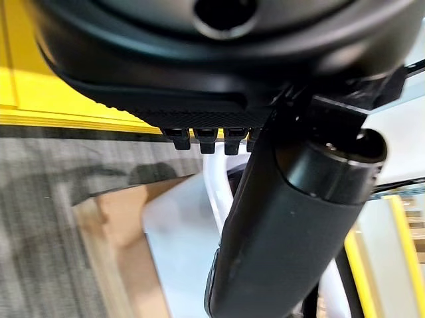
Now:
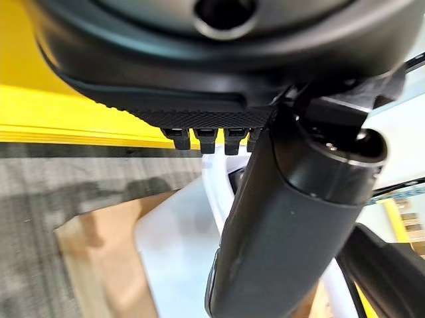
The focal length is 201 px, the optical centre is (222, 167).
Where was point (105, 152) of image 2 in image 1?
[115, 136]
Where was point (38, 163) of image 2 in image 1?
[55, 145]
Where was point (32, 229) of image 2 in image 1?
[52, 205]
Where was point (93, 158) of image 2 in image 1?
[105, 141]
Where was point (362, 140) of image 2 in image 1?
on the gripper
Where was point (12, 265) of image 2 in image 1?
[35, 237]
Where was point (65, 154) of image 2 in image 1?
[79, 136]
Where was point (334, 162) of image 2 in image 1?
on the gripper
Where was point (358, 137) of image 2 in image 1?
on the gripper
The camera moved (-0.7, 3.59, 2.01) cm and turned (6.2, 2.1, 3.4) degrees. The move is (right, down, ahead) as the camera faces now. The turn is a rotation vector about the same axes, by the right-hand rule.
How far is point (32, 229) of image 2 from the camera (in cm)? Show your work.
In image 1: (52, 205)
Lens distortion: small
Without the rotation = (52, 205) rotated by (-6.2, -2.1, -3.4) degrees = (37, 241)
Parallax in y = 241 - 229 = 12 px
Pixels from centre = 241 - 167 = 74 px
Depth = (focal length * move down - pixels from centre * move ahead) / parallax = (201 * 3.59 - 74 * 2.01) / 12 = (721.59 - 148.74) / 12 = 572.85 / 12 = 47.7 cm
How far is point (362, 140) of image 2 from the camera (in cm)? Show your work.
In image 1: it moves with the camera, so can't triangulate
Depth by eye ≈ 5.3 cm
